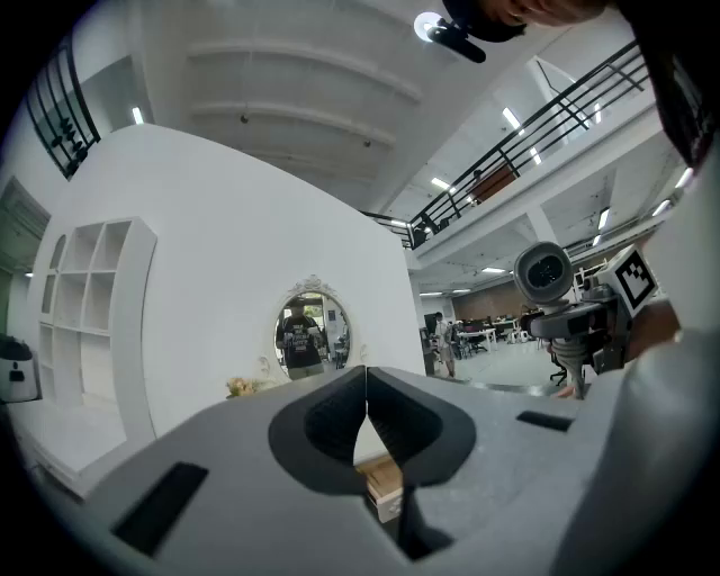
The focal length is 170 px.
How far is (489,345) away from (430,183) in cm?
550.9

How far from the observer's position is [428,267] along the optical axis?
3.788 metres

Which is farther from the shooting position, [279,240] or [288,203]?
[288,203]

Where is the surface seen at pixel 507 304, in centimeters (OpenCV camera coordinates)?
(536.5, 71.2, 506.8)

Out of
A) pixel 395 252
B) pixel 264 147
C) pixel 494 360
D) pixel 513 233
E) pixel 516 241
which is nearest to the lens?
pixel 395 252

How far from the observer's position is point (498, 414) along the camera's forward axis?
43 millimetres

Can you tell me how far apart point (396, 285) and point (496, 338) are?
620.2 cm

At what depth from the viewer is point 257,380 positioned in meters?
0.724

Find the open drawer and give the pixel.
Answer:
[381,483]

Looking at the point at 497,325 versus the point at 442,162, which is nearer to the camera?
the point at 442,162

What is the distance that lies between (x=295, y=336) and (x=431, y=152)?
508.8 centimetres

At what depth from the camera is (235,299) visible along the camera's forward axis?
2.584 feet

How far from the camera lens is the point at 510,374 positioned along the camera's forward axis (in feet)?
9.603

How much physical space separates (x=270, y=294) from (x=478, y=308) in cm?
710.7

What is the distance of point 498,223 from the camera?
7.072ft

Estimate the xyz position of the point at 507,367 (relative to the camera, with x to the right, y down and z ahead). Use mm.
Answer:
(3686, 2081, 3233)

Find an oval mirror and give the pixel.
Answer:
(312,331)

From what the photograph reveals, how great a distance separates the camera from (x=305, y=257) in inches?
40.65

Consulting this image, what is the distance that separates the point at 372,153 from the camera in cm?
393.2
